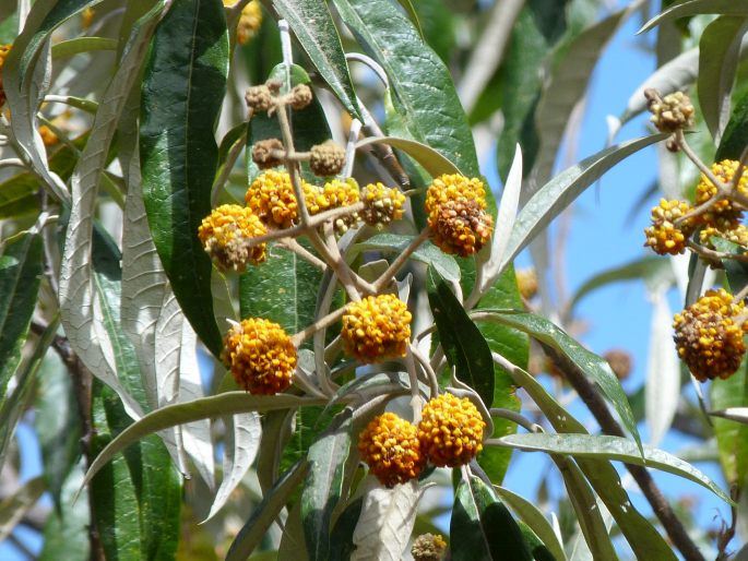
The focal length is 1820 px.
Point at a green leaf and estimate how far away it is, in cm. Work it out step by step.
Location: (196, 414)
Endpoints: (91, 464), (320, 401)
Size in the image = sqrt((320 - 91)^2 + (464 - 401)^2) = 238 px
True size ≈ 6.3 cm
Depth = focal length * true size / size in the image = 1820 * 6.3 / 238 = 48.2 cm
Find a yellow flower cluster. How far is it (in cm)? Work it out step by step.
Location: (423, 441)
Endpoints: (363, 458), (483, 420)
Size in the image = sqrt((483 - 363)^2 + (458 - 420)^2) = 126 px
True size ≈ 3.1 cm
Depth = focal length * true size / size in the image = 1820 * 3.1 / 126 = 44.8 cm
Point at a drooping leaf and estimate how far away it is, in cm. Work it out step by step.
Location: (613, 453)
Endpoints: (501, 438), (728, 497)
Size in the image = sqrt((728 - 501)^2 + (497 - 438)^2) = 235 px
True size ≈ 6.0 cm
Depth = focal length * true size / size in the image = 1820 * 6.0 / 235 = 46.5 cm
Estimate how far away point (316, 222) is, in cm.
44.2
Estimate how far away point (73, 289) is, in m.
0.517
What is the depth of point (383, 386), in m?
0.487
